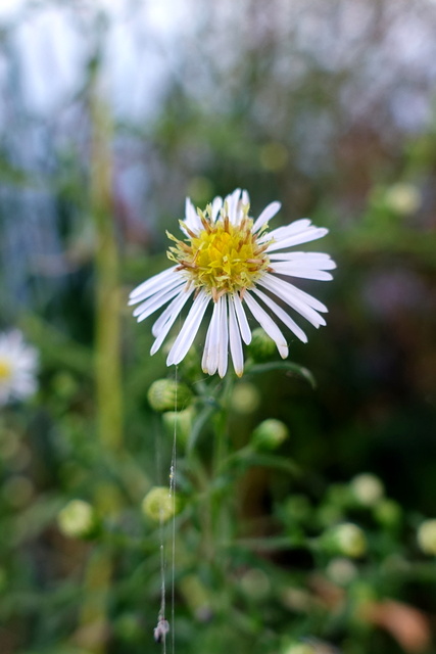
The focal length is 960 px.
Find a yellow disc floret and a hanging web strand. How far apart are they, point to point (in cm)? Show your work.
Yellow disc floret: pixel (222, 253), depth: about 9.4 cm
Hanging web strand: pixel (160, 617), depth: about 8.4 cm
Gap in the image plane: about 3.3 cm
Depth gap = 9.4 - 8.4 = 1.0 cm
Total distance = sqrt(gap in the image plane^2 + depth gap^2) = sqrt(3.3^2 + 1.0^2) = 3.4 cm
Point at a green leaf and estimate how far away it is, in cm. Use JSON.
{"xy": [283, 367], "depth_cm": 9.0}
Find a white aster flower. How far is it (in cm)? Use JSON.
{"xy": [233, 281], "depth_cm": 9.3}
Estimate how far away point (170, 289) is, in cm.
9.0
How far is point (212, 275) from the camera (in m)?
0.094
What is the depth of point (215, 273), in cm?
9.3
